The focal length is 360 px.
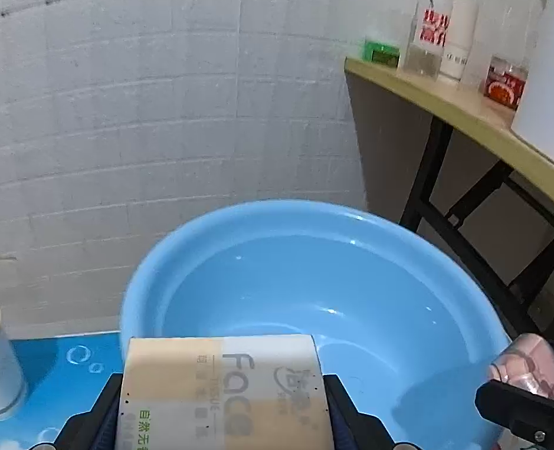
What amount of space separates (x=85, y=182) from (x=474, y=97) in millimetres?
699

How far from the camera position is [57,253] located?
632 mm

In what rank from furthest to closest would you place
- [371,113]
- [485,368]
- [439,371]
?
[371,113] > [439,371] > [485,368]

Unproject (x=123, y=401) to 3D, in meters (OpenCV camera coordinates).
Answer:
(-0.043, 0.049, 0.086)

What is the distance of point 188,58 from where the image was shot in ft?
1.73

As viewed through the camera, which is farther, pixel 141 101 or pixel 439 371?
pixel 141 101

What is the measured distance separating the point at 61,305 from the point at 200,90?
21.96 inches

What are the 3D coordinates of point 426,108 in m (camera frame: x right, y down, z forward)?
(0.195, -0.156, 0.429)

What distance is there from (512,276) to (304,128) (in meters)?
0.44

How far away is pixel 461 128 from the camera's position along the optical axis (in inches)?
14.70

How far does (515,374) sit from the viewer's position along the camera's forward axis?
0.12m

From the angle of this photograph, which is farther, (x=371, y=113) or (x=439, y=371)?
(x=371, y=113)

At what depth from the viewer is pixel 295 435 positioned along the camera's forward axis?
86 mm

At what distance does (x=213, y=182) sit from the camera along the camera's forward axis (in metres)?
0.67

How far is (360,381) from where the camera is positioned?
0.27 m

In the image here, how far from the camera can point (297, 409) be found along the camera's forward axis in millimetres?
92

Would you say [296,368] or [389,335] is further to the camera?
[389,335]

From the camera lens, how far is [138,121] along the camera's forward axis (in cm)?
55.9

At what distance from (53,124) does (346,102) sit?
1.684ft

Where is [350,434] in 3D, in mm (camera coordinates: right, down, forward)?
(20, 51, 79)

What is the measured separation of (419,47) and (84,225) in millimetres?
689

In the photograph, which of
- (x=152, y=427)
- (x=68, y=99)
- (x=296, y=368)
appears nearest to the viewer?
(x=152, y=427)

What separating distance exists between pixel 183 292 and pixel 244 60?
447mm
